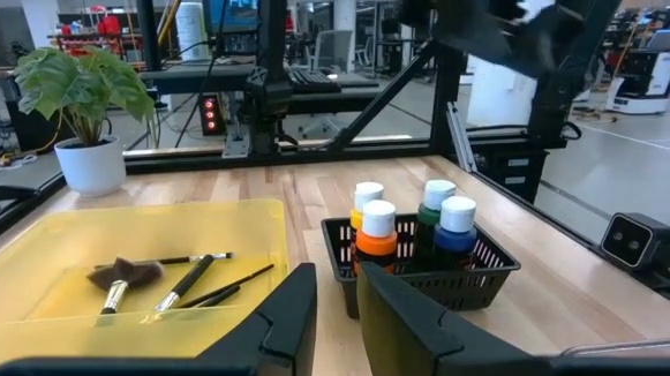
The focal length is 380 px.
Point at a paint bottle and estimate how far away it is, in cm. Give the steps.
Pixel: (456, 234)
Edges: (454, 268), (458, 196)
Apparent span = sqrt((458 - 454)**2 + (268 - 196)**2) = 72 px
Physical span ~ 6.2 cm
Distance = focal length * physical span / apparent span = 380 * 6.2 / 72 = 32.7 cm
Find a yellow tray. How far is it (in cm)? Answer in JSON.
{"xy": [20, 310], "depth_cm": 34.0}
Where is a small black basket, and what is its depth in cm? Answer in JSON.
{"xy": [464, 288], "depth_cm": 31.6}
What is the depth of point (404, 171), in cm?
68.3
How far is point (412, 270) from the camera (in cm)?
38.0
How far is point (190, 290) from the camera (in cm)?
37.5
